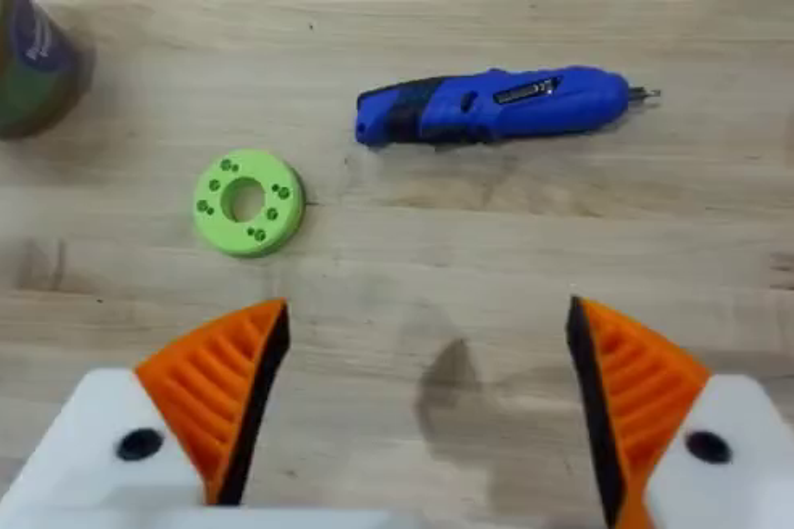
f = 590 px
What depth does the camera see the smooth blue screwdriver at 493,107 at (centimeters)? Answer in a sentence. The camera sees the smooth blue screwdriver at 493,107 at a depth of 43.2 cm.
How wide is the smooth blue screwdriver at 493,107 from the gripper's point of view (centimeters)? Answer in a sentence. The width across the smooth blue screwdriver at 493,107 works out to 5.1 cm.
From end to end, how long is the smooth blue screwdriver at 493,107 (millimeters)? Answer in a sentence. From one end to the other, the smooth blue screwdriver at 493,107 is roughly 231 mm.
